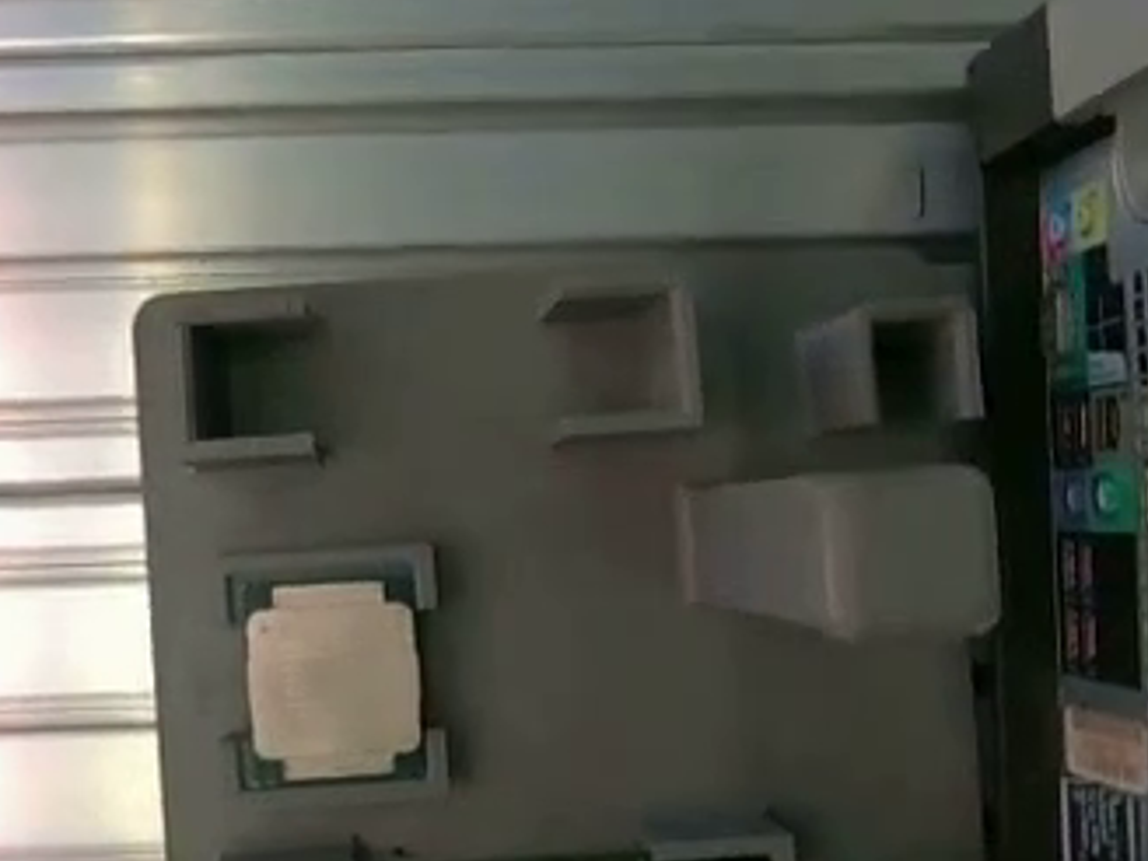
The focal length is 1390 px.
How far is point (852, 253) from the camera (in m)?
0.378
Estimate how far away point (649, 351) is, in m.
0.356
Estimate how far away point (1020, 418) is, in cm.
36.1
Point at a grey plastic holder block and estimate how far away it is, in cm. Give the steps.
Position in the image: (887, 362)
Edges: (804, 370), (979, 357)
Size in pixels = sqrt((979 - 804)^2 + (370 - 357)^2) = 175 px
Physical size: about 4.3 cm
Distance = focal length * physical size / size in pixels = 1390 * 4.3 / 175 = 34.2 cm
